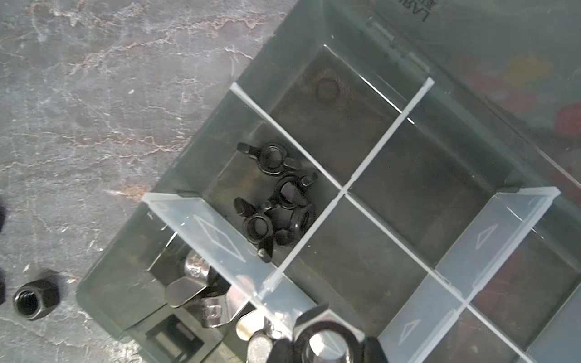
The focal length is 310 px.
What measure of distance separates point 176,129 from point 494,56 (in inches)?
8.40

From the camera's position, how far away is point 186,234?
151 millimetres

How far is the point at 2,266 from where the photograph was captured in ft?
0.778

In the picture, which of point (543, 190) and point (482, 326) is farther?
point (482, 326)

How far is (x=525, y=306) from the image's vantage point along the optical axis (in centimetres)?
17.0

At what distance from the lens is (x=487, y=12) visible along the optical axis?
18.3 cm

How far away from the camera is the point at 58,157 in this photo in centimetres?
23.4

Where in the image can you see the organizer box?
[207, 154]

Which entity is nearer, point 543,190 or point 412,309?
point 543,190

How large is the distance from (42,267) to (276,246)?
16.5 centimetres

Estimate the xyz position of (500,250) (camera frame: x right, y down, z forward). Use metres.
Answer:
(0.097, 0.030, 0.128)

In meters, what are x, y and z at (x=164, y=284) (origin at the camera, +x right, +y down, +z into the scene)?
(-0.081, 0.064, 0.211)

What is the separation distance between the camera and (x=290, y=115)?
20.2 centimetres

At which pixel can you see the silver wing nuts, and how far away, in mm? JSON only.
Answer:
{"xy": [202, 290], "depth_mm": 193}

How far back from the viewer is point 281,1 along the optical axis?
0.691 ft

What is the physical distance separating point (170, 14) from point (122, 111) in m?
0.070

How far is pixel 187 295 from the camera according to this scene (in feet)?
0.631

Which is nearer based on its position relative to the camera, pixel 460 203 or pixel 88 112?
pixel 460 203

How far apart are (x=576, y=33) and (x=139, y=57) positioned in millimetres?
288
